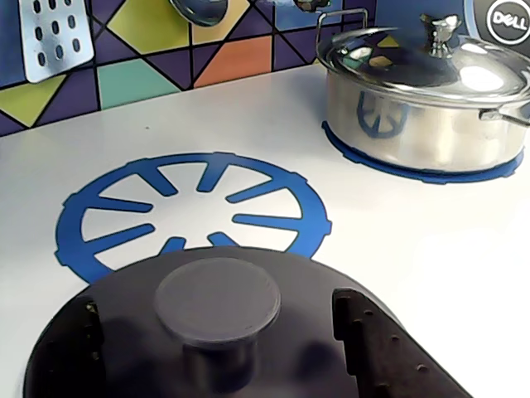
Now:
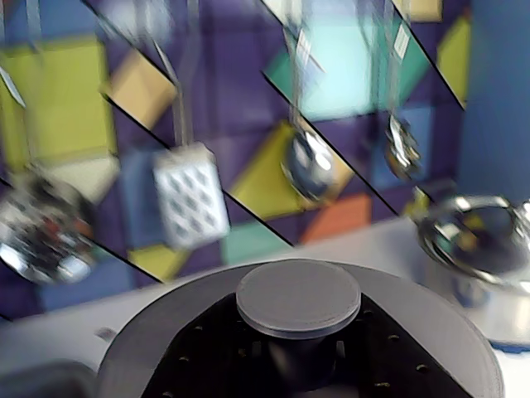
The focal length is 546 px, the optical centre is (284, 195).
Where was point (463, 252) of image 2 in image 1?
[373, 68]
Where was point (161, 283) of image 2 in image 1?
[22, 130]
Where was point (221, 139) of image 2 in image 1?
out of view
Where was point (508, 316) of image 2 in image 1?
[426, 137]
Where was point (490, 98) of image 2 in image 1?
out of view
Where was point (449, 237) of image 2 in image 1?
[357, 57]
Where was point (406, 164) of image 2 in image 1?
out of view
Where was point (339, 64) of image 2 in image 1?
out of view
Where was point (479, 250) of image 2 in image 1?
[392, 66]
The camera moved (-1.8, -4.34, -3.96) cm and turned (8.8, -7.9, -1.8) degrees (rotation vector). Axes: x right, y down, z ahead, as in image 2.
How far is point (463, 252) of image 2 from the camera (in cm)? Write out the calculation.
Match in image 1: (373, 68)
Lens distortion: small
With the camera's turn undone = (373, 68) rotated by (-8.8, 7.9, 1.8) degrees = (452, 155)
Disparity in y = 155 − 252 = -97 px
Pixels from centre = 155 − 195 = -40 px
Depth = (focal length × move down − pixels from centre × move ahead) / disparity = (546 × (-4.34) − (-40) × (-3.96)) / (-97) = (-2369.64 − 158.4) / (-97) = -2528.04 / (-97) = 26.1 cm
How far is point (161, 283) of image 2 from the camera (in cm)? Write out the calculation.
Match in image 1: (22, 130)
Lens distortion: too large to triangulate
Depth ≈ 30.4 cm
